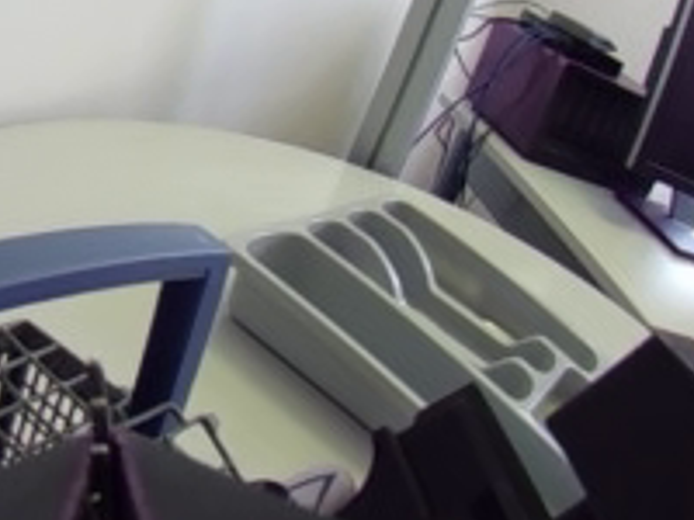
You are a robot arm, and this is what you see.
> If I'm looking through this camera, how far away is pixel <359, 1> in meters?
1.28m, roughly.
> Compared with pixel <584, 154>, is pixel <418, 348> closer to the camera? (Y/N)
Y
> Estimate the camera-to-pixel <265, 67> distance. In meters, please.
Around 1.13m.
